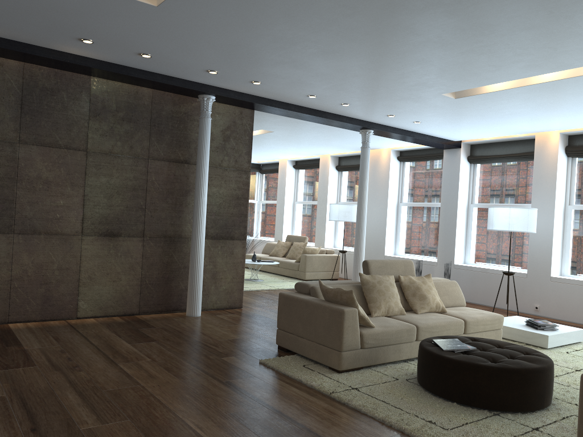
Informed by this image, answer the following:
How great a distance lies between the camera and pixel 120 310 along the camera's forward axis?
6321mm

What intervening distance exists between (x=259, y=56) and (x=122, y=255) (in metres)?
3.00

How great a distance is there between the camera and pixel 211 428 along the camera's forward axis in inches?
125

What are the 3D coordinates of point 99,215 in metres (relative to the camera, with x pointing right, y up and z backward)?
(-2.33, 0.03, -6.12)

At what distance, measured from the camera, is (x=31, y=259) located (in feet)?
18.7

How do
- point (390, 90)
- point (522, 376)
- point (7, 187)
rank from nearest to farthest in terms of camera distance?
1. point (522, 376)
2. point (7, 187)
3. point (390, 90)

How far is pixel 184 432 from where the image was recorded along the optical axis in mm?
3099

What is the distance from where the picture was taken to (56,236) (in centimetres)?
585

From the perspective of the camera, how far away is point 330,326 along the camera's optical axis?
14.9ft

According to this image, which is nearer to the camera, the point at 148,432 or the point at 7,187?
the point at 148,432

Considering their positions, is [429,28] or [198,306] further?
[198,306]

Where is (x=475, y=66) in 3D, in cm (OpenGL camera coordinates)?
(185, 153, -508)

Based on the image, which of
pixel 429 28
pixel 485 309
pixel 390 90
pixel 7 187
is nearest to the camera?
pixel 429 28

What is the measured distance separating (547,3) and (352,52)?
1.79 m

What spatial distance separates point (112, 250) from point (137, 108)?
181cm

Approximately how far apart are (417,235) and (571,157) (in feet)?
11.3

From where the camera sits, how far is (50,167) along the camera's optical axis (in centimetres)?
578

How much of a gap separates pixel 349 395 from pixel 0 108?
15.4 ft

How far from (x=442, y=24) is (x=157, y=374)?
3690 millimetres

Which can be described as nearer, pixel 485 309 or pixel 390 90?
pixel 390 90

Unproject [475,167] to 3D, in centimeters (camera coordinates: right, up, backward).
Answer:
(356, 99, -976)

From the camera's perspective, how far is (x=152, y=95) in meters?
6.46

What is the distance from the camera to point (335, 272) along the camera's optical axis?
11.4 meters
